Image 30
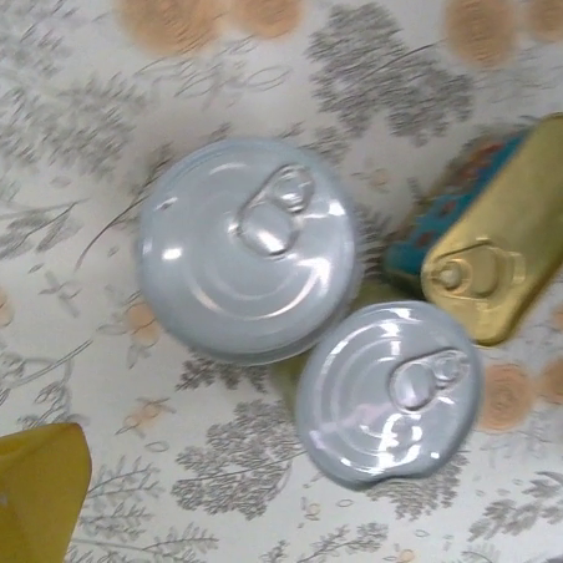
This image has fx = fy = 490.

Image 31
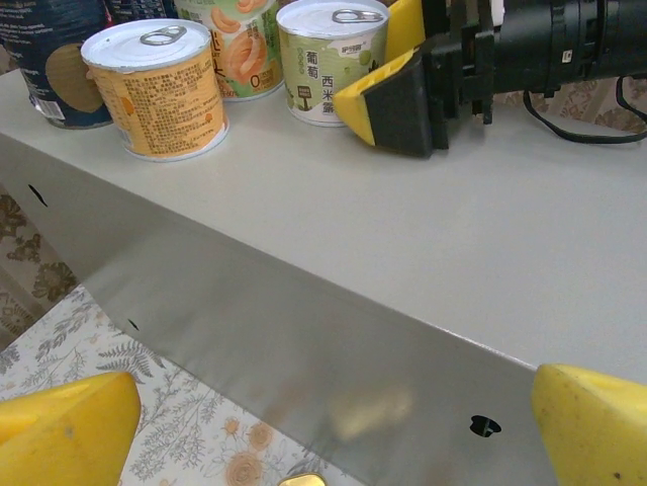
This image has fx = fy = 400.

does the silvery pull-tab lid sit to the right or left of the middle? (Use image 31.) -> left
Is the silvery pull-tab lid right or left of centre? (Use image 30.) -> right
